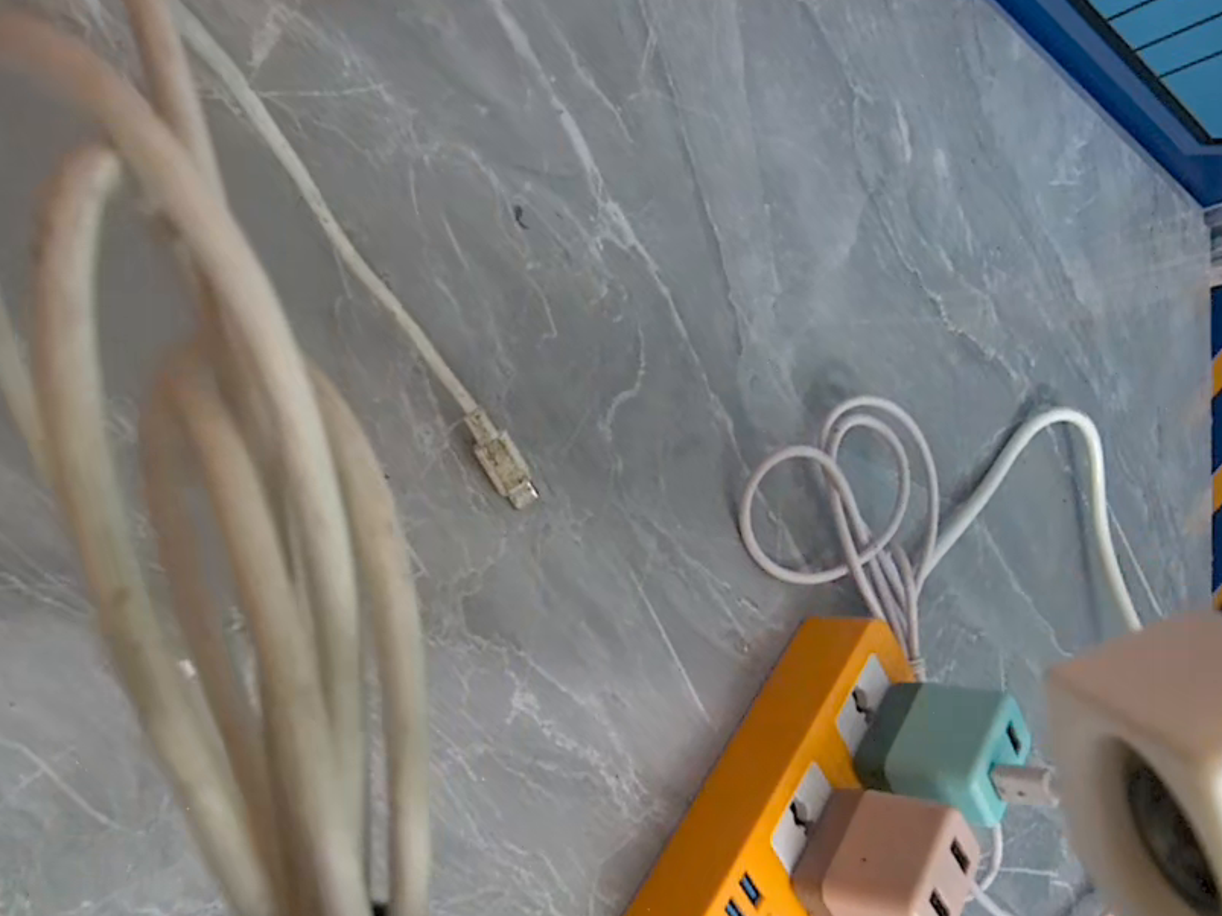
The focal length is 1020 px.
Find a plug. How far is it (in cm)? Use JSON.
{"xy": [891, 855], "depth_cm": 31.9}
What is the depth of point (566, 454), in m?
0.33
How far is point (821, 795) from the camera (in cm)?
34.9
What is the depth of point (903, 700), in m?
0.37
